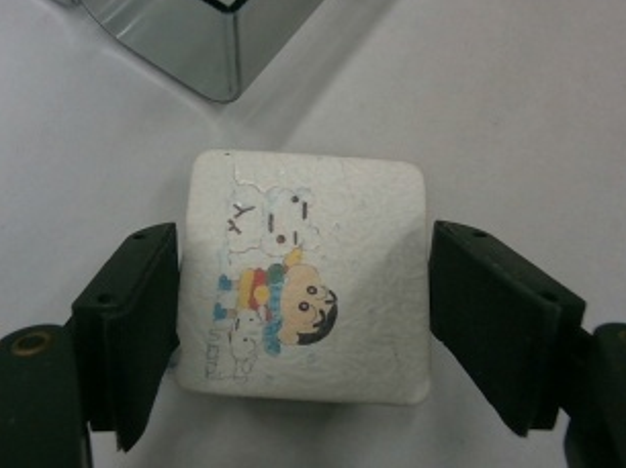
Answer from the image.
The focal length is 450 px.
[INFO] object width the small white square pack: 1.9 inches
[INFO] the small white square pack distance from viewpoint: 3.5 inches
